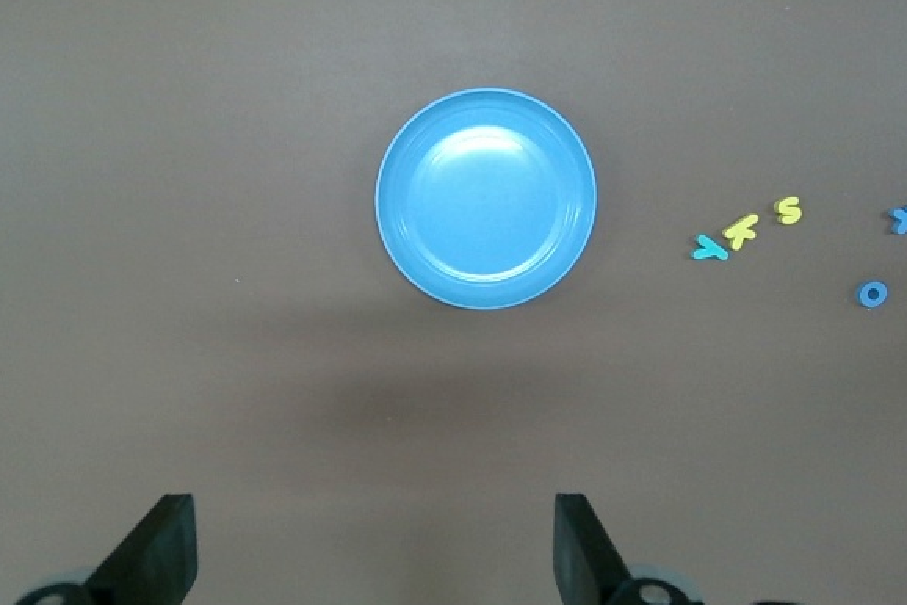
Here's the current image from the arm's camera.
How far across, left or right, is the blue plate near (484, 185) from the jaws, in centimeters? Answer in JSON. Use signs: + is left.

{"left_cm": -7.3}

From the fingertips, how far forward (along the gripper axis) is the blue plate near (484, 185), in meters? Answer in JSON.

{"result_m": 0.406}

